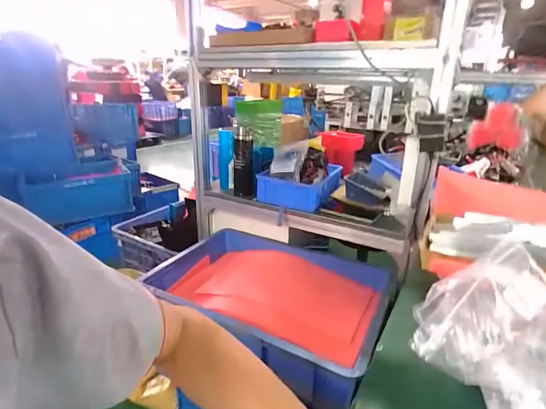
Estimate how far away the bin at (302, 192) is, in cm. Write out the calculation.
Endpoints: (256, 194), (339, 185)
Actual span ≈ 28.1 cm
Apparent span = √((339 - 256)² + (194 - 185)²) = 83 px
Focal length ≈ 340 px
Distance from the camera = focal length · actual span / apparent span = 340 · 28.1 / 83 = 115.1 cm
